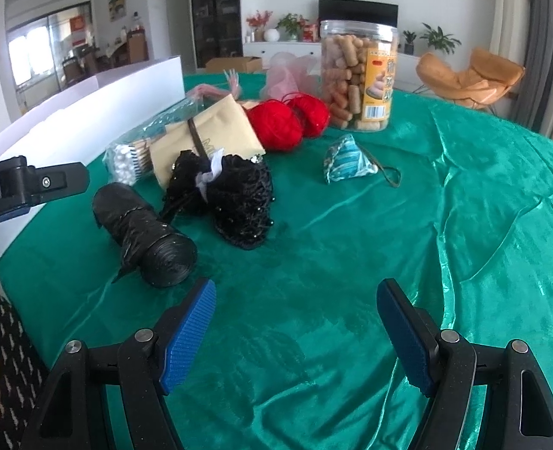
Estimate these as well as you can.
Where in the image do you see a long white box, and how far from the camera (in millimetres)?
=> 83,125, 273 mm
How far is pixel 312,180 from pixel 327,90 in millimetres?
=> 166
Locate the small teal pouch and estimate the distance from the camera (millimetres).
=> 349,161, 236 mm
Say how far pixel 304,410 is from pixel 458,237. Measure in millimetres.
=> 183
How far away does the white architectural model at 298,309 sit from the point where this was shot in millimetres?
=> White architectural model not visible
